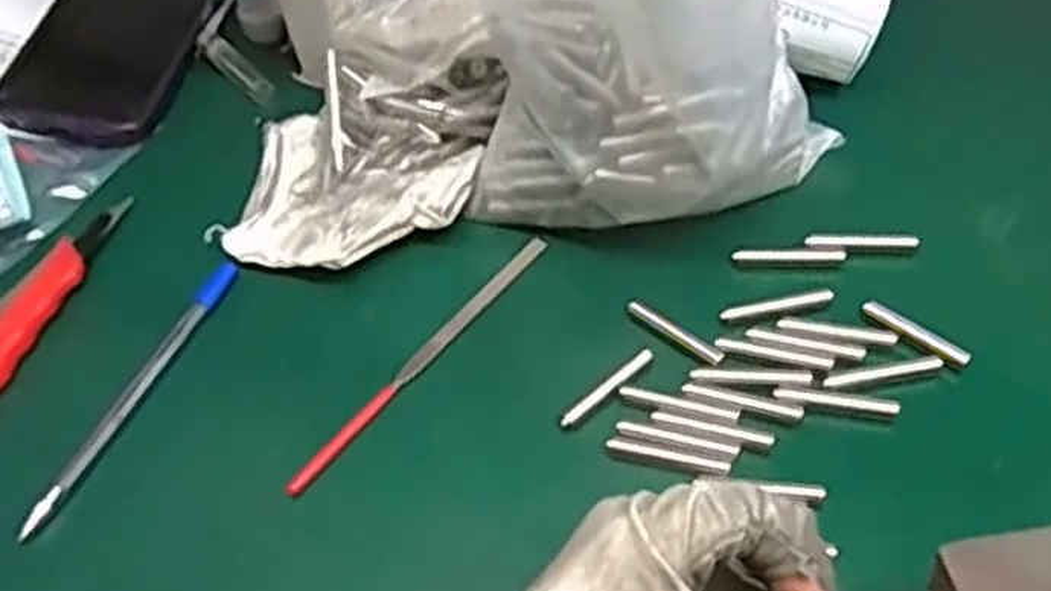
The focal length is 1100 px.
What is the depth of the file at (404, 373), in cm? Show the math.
Edge pixels: (543, 240), (287, 495)
True size parallel to the image plane ≈ 15.0 cm
Apparent size = √((543 - 287)² + (495 - 240)²) = 361 px
Depth = focal length × true size / apparent size = 1100 × 15.0 / 361 = 45.7 cm
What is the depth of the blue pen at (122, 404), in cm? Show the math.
Edge pixels: (234, 263), (19, 543)
True size parallel to the image plane ≈ 14.5 cm
Apparent size = √((234 - 19)² + (543 - 263)²) = 353 px
Depth = focal length × true size / apparent size = 1100 × 14.5 / 353 = 45.2 cm
